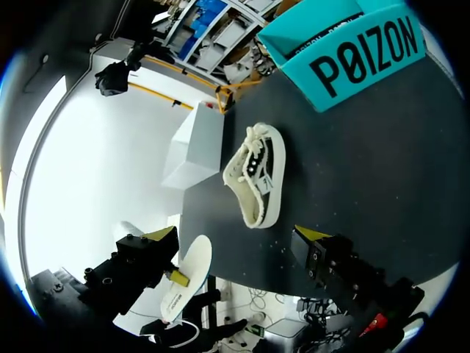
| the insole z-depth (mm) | 263 |
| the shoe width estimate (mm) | 138 |
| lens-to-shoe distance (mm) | 315 |
